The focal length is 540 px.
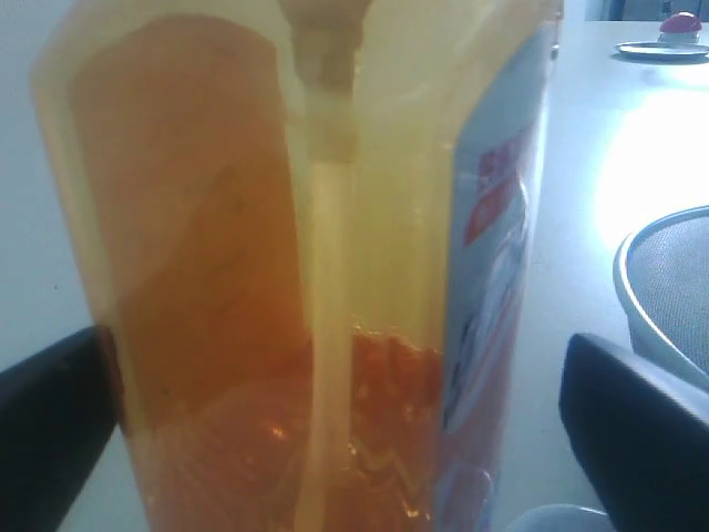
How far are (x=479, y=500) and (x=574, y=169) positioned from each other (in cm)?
42.3

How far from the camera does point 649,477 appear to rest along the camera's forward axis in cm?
9.2

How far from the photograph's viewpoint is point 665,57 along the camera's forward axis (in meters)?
1.078

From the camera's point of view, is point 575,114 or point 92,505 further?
point 575,114

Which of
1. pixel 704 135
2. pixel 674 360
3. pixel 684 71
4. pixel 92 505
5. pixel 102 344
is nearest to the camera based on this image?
pixel 102 344

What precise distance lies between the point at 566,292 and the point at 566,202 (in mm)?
155

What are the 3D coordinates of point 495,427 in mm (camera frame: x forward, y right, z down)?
(267, 70, 91)

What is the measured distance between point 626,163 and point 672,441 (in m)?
0.559

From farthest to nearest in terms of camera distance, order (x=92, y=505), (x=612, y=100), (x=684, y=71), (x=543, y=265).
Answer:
(x=684, y=71) > (x=612, y=100) > (x=543, y=265) > (x=92, y=505)

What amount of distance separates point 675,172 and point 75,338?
58.8 cm

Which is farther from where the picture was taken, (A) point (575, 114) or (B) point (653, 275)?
(A) point (575, 114)

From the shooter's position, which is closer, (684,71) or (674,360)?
(674,360)

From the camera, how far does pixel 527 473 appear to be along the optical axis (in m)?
0.244

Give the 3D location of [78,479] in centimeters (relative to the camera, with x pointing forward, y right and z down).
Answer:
(10.5, -5.2, 4.5)

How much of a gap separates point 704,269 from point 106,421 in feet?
0.945

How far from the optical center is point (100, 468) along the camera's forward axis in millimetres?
262

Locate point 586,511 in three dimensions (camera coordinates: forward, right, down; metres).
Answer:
(0.223, 0.095, 0.109)

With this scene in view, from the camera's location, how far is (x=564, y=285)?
376mm

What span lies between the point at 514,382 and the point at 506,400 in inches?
0.58

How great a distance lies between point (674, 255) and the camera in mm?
283

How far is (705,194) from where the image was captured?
1.633ft

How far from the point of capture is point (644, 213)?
1.537ft

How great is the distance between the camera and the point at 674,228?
0.282 meters
